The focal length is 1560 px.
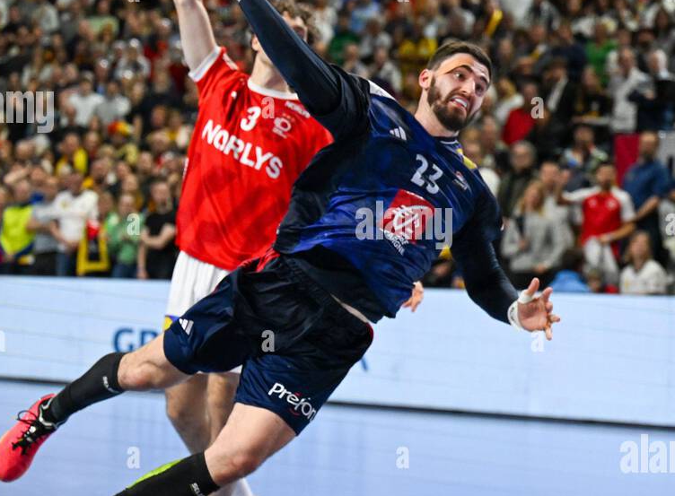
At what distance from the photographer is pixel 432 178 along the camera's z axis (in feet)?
19.2

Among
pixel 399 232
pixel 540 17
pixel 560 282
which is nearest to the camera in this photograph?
pixel 399 232

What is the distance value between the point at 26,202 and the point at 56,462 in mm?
8435

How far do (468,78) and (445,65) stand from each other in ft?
0.34

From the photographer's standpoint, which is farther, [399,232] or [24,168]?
[24,168]

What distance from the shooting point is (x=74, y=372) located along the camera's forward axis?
17.2 metres

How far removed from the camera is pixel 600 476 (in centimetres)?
1071

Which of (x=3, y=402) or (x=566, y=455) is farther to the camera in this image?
(x=3, y=402)

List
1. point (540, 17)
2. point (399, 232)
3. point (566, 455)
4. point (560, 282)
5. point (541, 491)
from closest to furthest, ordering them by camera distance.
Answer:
point (399, 232), point (541, 491), point (566, 455), point (560, 282), point (540, 17)

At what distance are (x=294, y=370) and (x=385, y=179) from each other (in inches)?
30.9

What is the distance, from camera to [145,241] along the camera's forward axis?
55.1 ft

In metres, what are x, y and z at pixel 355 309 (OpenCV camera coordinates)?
(0.07, 0.23, 5.81)

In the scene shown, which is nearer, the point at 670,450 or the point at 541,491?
the point at 541,491

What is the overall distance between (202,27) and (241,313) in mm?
1622

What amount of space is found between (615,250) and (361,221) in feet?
30.7

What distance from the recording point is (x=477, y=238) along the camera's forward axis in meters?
6.22

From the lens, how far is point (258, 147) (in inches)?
269

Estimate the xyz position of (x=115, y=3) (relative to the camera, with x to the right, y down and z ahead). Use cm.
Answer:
(-333, -367, 2354)

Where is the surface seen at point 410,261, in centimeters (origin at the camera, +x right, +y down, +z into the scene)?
(28, 5, 584)

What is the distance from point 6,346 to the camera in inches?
709

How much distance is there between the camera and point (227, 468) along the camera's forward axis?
558 cm

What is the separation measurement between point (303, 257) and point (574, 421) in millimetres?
8877

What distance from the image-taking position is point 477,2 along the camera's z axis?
18577 mm
